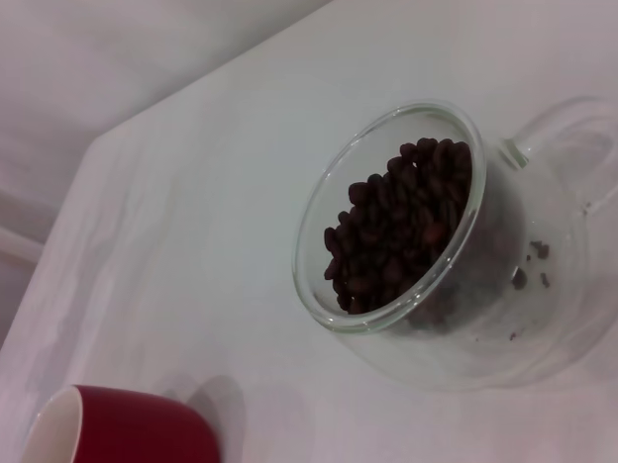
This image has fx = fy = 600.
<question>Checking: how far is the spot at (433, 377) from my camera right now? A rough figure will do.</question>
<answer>~24cm</answer>
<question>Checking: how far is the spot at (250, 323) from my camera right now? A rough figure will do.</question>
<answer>~36cm</answer>
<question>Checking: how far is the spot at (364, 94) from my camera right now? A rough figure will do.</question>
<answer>~37cm</answer>
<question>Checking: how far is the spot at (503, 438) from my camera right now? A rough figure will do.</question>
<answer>~21cm</answer>
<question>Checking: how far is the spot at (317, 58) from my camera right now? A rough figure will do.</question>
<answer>~44cm</answer>
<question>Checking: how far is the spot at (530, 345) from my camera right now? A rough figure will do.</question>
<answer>~21cm</answer>
